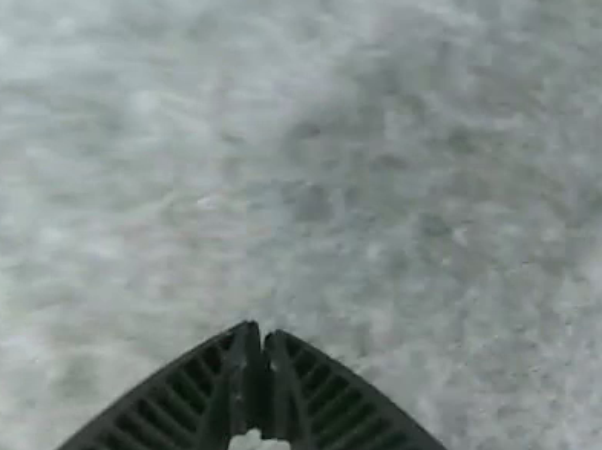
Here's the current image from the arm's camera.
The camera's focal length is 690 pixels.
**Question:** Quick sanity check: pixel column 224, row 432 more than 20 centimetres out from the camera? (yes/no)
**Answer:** No

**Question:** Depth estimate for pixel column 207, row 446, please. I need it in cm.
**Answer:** 10.3 centimetres

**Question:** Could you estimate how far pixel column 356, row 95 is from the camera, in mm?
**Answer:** 149 millimetres

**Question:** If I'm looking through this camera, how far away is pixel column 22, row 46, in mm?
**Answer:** 145 millimetres

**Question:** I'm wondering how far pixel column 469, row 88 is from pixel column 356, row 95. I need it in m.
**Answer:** 0.025 metres

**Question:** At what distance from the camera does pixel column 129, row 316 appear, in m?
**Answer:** 0.155 metres

